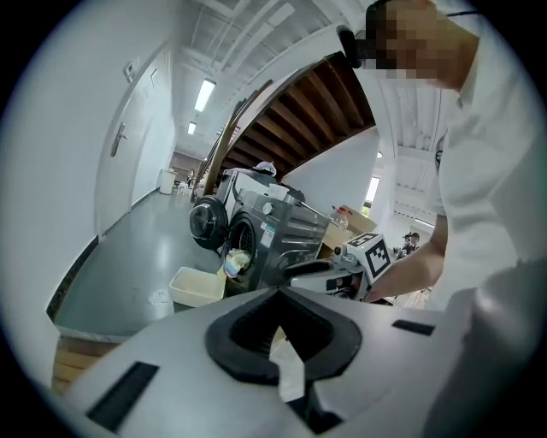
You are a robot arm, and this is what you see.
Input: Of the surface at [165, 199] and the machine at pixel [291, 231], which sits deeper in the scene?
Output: surface at [165, 199]
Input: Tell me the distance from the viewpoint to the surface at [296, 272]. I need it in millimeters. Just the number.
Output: 255
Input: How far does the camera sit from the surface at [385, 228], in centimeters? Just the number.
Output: 365.6
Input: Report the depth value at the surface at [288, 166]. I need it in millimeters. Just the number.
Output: 2544
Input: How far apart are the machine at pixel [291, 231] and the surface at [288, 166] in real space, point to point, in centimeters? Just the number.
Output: 218.8
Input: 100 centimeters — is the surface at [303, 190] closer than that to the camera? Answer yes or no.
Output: no
